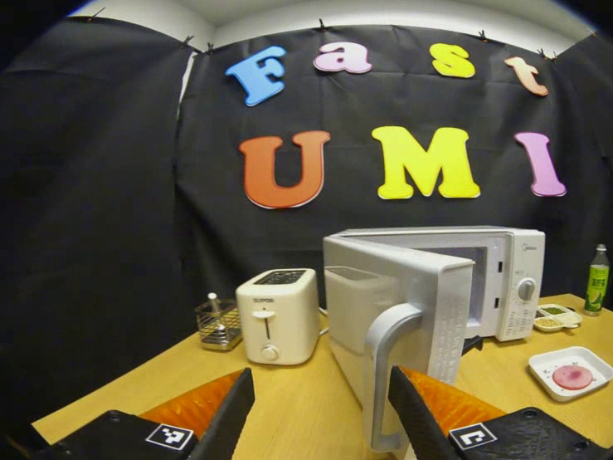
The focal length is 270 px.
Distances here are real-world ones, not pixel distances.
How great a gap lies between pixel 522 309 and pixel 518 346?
0.288 feet

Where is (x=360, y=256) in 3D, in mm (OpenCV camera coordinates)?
(56, 30, 268)

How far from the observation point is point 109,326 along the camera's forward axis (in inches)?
23.53

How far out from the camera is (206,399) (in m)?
0.09

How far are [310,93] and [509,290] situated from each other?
91.9 cm

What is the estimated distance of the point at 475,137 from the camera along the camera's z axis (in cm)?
73.2

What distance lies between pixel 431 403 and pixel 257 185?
0.85m

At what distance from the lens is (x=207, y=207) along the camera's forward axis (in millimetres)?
870

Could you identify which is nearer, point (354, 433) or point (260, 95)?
point (354, 433)

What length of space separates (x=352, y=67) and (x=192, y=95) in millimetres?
641

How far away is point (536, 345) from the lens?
32.5 centimetres

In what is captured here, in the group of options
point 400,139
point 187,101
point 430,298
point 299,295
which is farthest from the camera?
point 187,101

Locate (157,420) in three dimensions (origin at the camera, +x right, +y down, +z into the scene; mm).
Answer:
(-65, 84, 68)

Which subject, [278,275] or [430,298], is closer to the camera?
[430,298]

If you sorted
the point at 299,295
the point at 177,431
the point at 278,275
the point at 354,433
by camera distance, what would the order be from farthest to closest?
the point at 278,275, the point at 299,295, the point at 354,433, the point at 177,431

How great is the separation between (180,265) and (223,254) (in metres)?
0.17

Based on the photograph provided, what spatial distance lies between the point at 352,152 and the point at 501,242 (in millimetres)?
576

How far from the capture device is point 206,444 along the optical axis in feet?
0.19

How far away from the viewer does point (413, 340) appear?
150 mm

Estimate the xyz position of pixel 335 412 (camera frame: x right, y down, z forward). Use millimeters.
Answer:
(33, 265, 266)

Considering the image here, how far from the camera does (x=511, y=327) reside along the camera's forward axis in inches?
14.03

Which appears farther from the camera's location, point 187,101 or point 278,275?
point 187,101

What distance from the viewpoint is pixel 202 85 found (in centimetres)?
90.3
